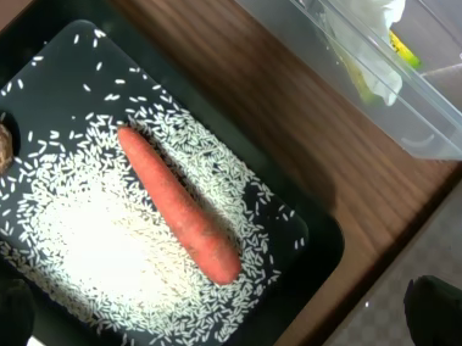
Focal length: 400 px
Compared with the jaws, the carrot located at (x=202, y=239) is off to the left.
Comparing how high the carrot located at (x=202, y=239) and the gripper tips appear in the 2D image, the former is higher.
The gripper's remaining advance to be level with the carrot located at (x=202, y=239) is 15.3 centimeters.
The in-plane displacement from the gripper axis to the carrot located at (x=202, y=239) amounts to 1.1 centimeters to the left and 10.0 centimeters down.
